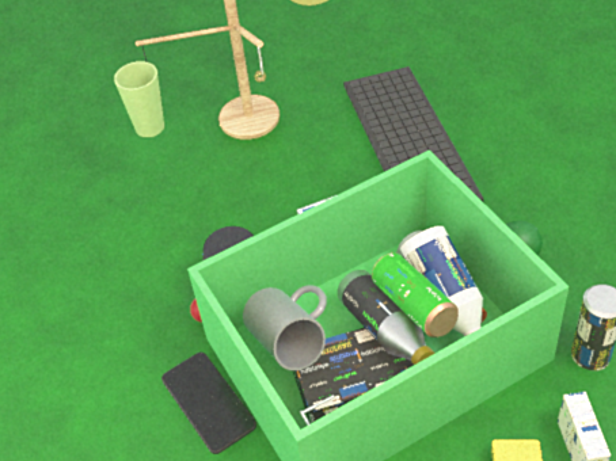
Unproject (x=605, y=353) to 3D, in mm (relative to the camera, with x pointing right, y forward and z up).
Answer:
(400, 1260, -164)

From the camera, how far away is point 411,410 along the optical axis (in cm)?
117.7

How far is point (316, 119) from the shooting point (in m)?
1.669

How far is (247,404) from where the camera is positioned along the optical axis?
1.298 m

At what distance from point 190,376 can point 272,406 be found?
0.243 m

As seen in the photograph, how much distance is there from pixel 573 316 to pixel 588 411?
0.205m

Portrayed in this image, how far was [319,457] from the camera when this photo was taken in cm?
112.9

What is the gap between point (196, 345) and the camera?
1.372 meters

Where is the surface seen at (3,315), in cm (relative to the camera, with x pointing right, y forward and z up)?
(-48.0, 143.5, -13.4)

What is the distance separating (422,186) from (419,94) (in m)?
0.332

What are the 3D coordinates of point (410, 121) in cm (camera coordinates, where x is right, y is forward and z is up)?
(18.2, 162.3, 19.4)

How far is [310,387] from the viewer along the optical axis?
4.064ft

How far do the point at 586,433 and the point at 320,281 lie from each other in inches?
17.54

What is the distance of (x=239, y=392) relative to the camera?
1.315 meters

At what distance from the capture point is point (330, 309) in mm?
1391

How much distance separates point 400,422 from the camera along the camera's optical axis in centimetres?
118.4
